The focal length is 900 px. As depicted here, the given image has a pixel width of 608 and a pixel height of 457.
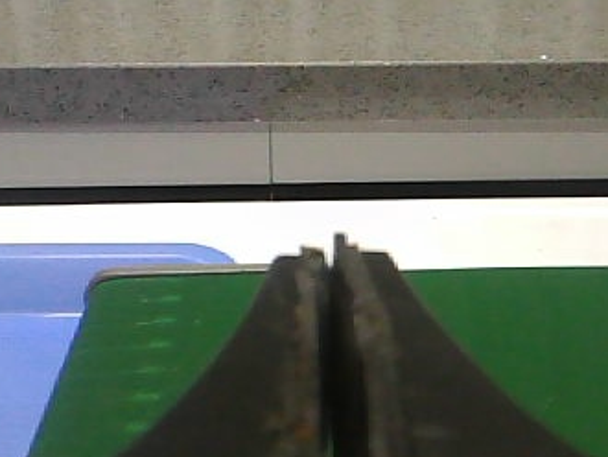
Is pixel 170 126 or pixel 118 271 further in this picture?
pixel 170 126

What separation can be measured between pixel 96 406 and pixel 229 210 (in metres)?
0.27

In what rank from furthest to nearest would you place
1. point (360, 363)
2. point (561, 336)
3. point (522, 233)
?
point (522, 233)
point (561, 336)
point (360, 363)

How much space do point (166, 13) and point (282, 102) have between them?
14.0 centimetres

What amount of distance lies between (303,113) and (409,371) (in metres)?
0.48

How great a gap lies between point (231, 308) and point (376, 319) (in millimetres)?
277

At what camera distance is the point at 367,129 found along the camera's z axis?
0.58 meters

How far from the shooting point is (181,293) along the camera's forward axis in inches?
15.11

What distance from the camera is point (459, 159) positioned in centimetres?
58.8

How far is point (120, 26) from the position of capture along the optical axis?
2.024 feet

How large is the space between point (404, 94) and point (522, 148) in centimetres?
8.9

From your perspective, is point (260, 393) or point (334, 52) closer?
point (260, 393)

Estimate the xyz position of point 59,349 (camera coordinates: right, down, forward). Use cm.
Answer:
(-12.1, 5.9, 46.5)

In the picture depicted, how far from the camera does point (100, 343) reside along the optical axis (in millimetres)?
362

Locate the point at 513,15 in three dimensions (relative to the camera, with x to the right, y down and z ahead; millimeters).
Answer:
(147, -149, 619)

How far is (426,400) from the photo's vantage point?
0.08 meters

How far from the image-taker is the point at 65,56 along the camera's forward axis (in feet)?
1.86

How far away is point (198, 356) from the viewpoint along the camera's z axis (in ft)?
1.15

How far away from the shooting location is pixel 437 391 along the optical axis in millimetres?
85

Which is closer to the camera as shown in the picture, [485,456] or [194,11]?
[485,456]

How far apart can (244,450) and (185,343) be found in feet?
0.94

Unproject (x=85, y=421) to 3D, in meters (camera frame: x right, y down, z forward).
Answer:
(-0.074, 0.065, 0.324)

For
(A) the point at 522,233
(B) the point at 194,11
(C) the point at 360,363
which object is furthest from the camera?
(B) the point at 194,11
